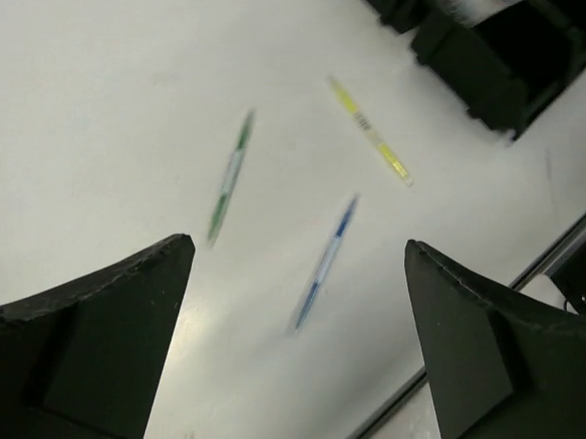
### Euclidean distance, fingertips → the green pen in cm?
25.8

